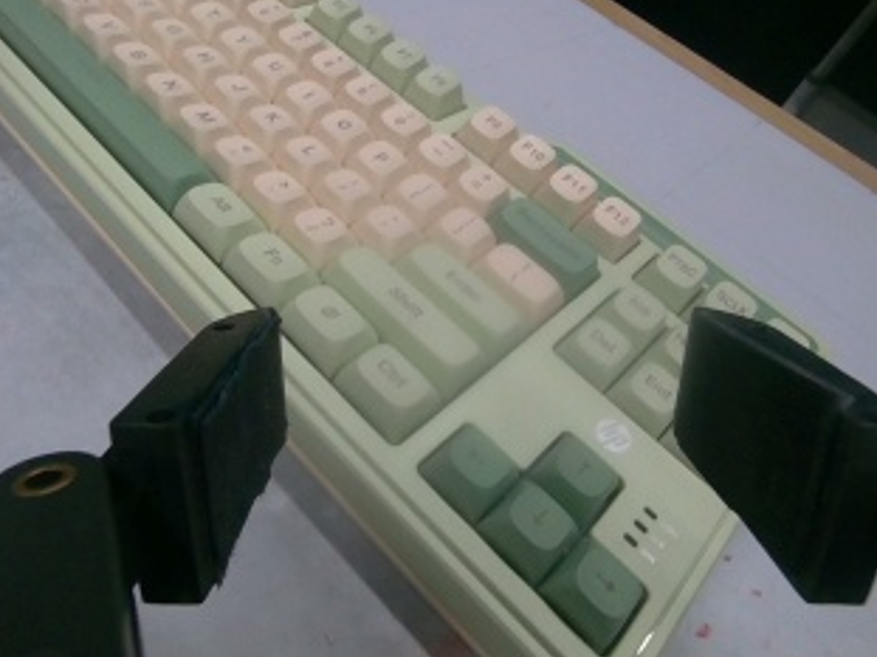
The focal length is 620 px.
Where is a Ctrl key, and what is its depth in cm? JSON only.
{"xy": [390, 393], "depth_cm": 14.9}
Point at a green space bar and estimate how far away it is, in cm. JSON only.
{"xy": [119, 119], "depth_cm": 18.3}
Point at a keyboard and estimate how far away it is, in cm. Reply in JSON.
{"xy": [294, 173], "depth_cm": 19.3}
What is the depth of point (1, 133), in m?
0.205
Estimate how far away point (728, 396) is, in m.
0.088
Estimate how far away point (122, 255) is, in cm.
18.1
